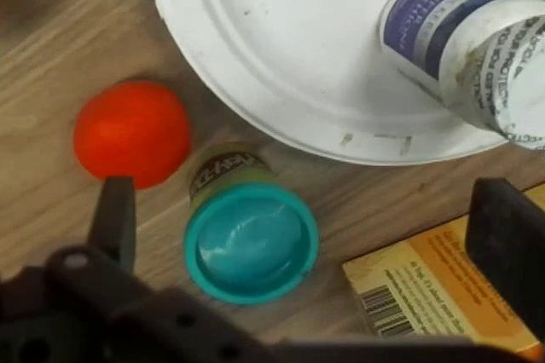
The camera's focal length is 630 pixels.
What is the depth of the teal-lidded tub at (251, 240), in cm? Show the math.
True span ≈ 4.9 cm
Edges: (191, 278), (285, 187)
Apparent span = √((285 - 191)² + (278 - 187)²) = 131 px
Distance = focal length × true span / apparent span = 630 × 4.9 / 131 = 23.6 cm
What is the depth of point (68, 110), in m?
0.263
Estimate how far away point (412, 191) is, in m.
0.294
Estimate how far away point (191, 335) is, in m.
0.088
